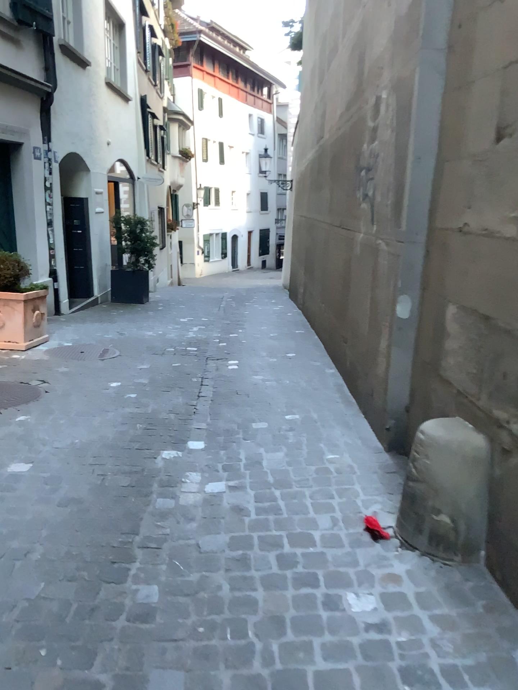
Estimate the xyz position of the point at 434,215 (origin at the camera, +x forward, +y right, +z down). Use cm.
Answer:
(275, 85, -58)

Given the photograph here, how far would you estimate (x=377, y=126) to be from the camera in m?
3.38

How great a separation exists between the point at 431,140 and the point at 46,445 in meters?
2.58

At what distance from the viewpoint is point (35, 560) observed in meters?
2.11

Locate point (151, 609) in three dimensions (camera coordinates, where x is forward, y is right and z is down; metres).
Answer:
(1.86, -0.35, 0.88)

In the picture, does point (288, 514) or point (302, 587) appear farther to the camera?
point (288, 514)

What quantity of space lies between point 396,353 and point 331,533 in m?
1.08

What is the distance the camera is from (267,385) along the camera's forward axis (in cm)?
457

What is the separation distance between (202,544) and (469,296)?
1455 millimetres

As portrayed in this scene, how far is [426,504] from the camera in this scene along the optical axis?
217 centimetres

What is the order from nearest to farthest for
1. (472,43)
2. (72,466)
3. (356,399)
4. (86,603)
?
(86,603) → (472,43) → (72,466) → (356,399)

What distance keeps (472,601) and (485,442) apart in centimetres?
56

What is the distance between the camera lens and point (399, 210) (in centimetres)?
298

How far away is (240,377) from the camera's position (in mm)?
4836

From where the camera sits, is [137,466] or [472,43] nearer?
[472,43]

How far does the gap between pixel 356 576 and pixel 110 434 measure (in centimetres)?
187

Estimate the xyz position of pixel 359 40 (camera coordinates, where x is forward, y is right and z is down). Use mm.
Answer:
(4359, 767, -2259)

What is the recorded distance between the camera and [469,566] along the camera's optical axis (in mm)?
2090

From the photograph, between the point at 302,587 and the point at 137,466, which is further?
the point at 137,466

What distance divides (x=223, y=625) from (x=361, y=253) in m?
2.89

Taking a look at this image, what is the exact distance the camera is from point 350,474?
286 cm

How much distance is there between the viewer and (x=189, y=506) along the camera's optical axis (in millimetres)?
2564

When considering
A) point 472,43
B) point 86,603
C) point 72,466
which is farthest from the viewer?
point 72,466
